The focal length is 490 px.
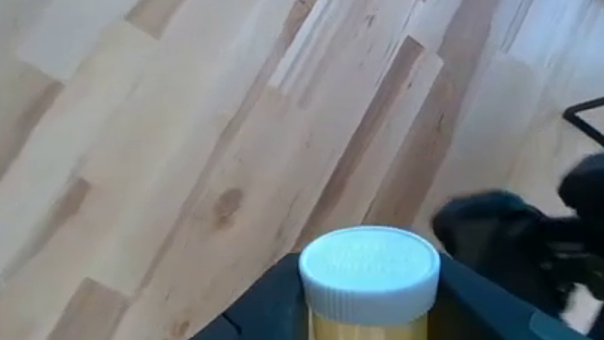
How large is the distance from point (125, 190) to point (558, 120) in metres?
0.421

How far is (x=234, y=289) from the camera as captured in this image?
1.305ft

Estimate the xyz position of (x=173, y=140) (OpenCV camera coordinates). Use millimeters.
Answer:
(-104, -24, 399)

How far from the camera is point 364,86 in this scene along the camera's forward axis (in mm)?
444

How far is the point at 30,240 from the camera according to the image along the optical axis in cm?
36.7

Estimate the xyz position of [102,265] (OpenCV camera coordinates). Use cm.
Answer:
(-15.3, 7.4, 37.7)

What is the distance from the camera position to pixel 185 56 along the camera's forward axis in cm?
40.9

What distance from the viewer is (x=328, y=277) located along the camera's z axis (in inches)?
3.47

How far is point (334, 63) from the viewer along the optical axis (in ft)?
1.441

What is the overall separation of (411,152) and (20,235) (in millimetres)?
328

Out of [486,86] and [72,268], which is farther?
[486,86]

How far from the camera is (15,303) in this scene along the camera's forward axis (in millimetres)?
360

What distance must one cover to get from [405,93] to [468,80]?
7.0 cm

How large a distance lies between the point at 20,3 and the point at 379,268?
401mm

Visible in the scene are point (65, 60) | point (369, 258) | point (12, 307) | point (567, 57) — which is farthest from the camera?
point (567, 57)

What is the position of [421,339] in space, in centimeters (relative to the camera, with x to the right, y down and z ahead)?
(2.3, 3.3, 9.1)

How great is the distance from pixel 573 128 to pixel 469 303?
19.35 inches

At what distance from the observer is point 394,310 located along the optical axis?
8.4 centimetres

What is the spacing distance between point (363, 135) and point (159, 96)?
6.97 inches

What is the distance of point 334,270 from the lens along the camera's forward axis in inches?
3.55

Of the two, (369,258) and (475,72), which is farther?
(475,72)

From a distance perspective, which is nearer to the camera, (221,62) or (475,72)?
(221,62)

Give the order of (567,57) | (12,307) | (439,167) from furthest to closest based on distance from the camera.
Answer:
(567,57), (439,167), (12,307)
